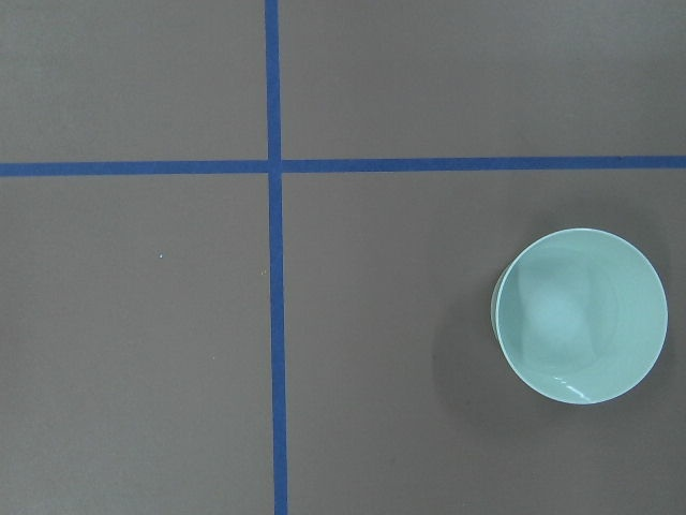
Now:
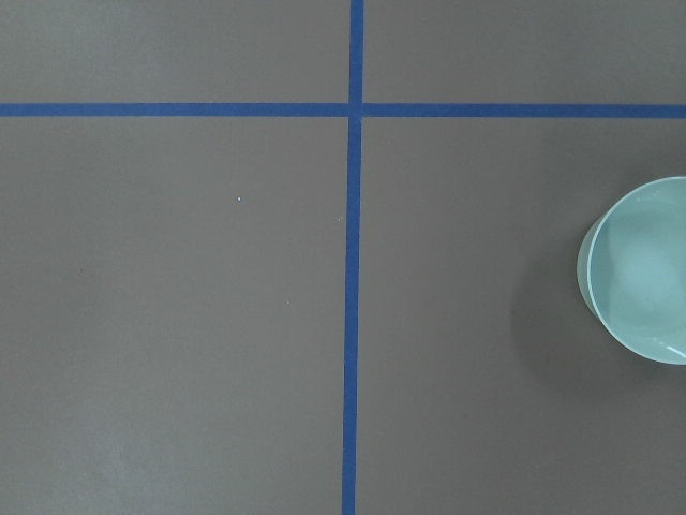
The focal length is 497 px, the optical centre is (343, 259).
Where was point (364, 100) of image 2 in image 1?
[284, 157]
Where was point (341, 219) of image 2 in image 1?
[264, 273]
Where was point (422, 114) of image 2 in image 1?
[340, 169]
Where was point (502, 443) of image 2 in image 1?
[429, 486]
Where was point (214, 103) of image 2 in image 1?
[133, 162]
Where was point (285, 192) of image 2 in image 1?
[207, 248]
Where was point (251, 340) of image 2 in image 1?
[177, 398]
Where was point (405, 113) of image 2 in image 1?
[323, 168]
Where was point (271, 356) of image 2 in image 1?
[198, 413]
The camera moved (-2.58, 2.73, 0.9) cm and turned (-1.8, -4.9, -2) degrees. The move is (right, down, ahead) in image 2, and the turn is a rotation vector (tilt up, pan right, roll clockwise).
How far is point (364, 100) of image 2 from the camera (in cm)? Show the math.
Same point in image 1: (284, 157)
Lens distortion: small
Without the rotation = (284, 157) rotated by (1.8, 4.9, 2) degrees = (330, 140)
Disparity in y = 140 - 100 = 40 px
Pixels from centre = 140 - 259 = -119 px
Depth = (focal length * move down - pixels from centre * move ahead) / disparity = (497 * 2.73 - (-119) * 0.9) / 40 = (1356.81 - (-107.1)) / 40 = 1463.91 / 40 = 36.6 cm
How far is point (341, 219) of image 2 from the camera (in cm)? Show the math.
Same point in image 1: (264, 273)
Lens distortion: small
Without the rotation = (264, 273) rotated by (1.8, 4.9, 2) degrees = (307, 255)
Disparity in y = 255 - 219 = 36 px
Pixels from centre = 255 - 259 = -4 px
Depth = (focal length * move down - pixels from centre * move ahead) / disparity = (497 * 2.73 - (-4) * 0.9) / 36 = (1356.81 - (-3.6)) / 36 = 1360.41 / 36 = 37.8 cm
